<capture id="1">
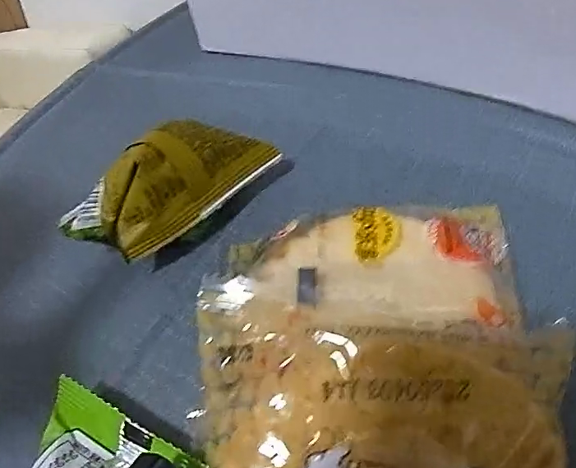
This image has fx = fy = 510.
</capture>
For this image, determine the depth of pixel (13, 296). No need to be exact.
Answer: 19 centimeters
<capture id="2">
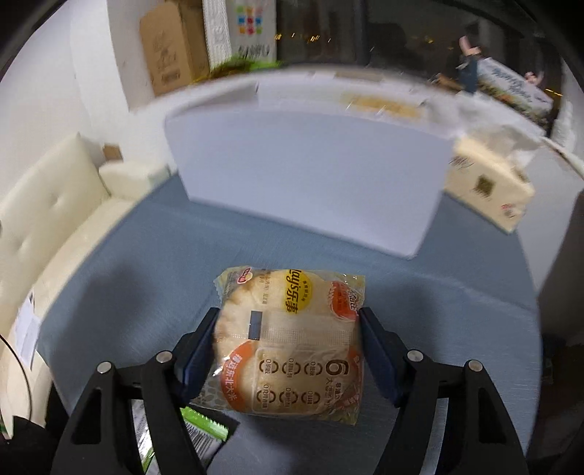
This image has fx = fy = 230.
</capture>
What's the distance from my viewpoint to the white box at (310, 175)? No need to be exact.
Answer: 17 centimeters
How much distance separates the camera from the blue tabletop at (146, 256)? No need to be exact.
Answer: 22 centimeters
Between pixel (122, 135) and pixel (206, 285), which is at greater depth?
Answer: pixel (122, 135)
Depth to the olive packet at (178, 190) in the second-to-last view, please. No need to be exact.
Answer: 17 centimeters
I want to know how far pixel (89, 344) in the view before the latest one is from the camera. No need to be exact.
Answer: 16 centimeters
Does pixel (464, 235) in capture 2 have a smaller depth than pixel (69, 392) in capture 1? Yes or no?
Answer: no
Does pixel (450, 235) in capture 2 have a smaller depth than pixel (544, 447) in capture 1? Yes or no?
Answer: no
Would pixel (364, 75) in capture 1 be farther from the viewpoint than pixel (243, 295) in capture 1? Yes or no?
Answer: yes
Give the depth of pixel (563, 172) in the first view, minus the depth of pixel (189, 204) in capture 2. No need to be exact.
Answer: -10 centimeters
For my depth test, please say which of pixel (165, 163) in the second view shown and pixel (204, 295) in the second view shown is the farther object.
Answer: pixel (165, 163) in the second view shown
